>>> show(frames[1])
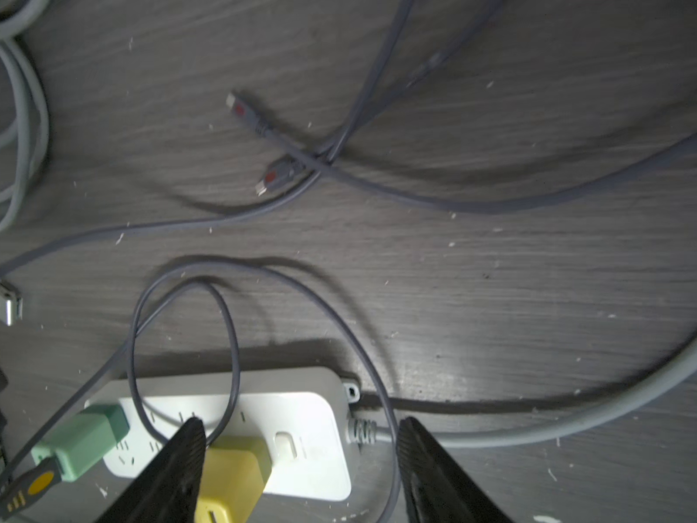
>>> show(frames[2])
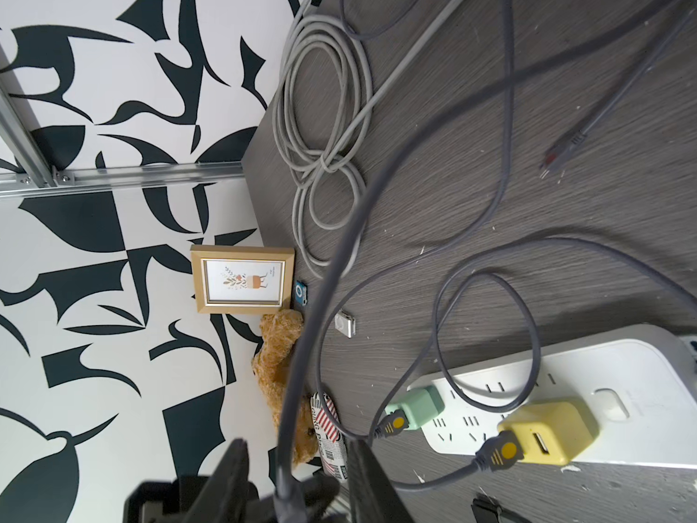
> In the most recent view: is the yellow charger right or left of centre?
Right
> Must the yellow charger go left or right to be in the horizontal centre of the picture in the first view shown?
Right
